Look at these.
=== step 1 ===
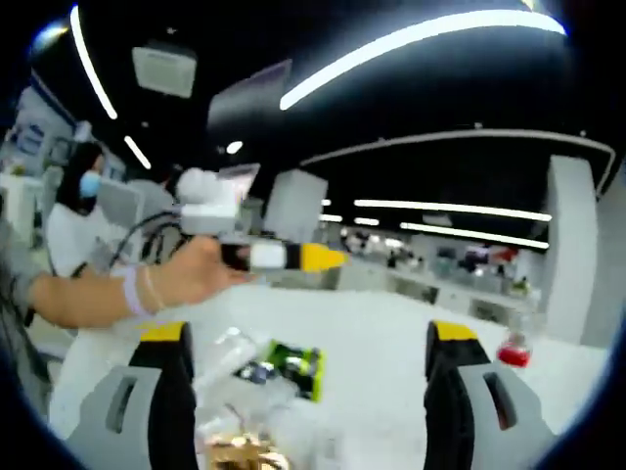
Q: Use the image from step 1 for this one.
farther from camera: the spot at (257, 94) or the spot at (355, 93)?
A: The spot at (355, 93) is deeper.
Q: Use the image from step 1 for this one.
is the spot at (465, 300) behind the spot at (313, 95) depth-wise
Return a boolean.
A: False
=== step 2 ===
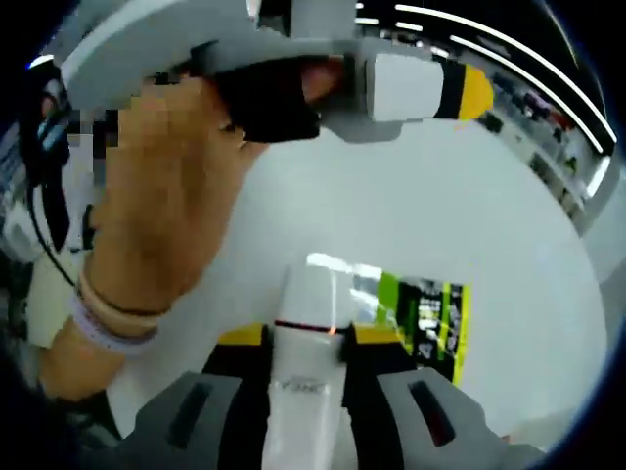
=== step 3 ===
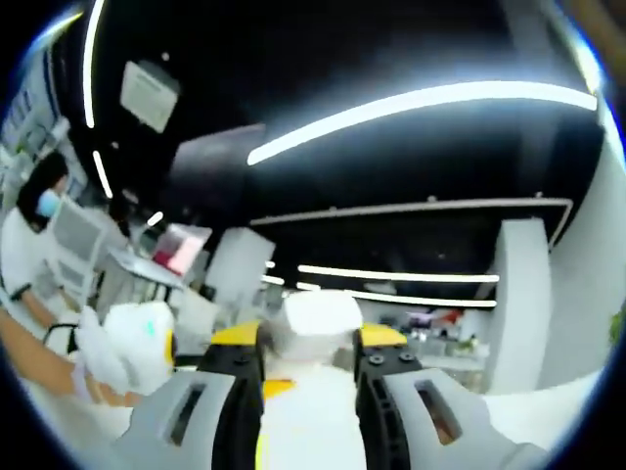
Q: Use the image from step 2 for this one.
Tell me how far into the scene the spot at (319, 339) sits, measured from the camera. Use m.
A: I'd estimate 0.09 m.
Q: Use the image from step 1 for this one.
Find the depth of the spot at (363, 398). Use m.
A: Close to 0.20 m.
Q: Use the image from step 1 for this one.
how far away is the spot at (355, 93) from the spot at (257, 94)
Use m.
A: Approximately 2.15 m.
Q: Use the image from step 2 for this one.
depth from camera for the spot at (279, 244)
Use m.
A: About 0.19 m.
